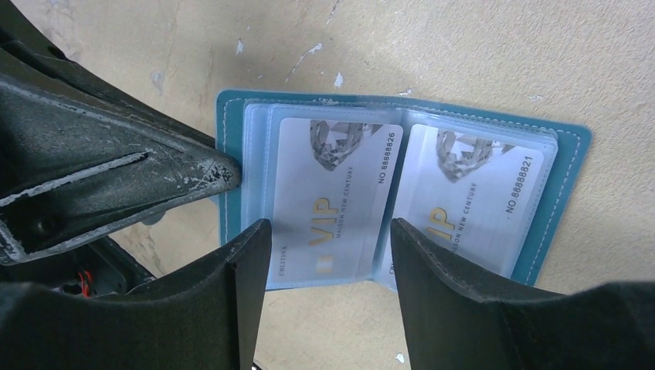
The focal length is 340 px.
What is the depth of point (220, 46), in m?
0.209
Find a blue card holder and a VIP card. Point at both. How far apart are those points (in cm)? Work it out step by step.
Blue card holder: at (235, 99), depth ≈ 12.6 cm
VIP card: at (337, 154), depth ≈ 14.2 cm
Gap in the image plane ≈ 4.3 cm
Depth gap = 14.2 - 12.6 = 1.6 cm
Distance = √(gap in the image plane² + depth gap²) = √(4.3² + 1.6²) = 4.6 cm
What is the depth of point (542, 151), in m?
0.128
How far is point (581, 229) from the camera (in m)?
0.139
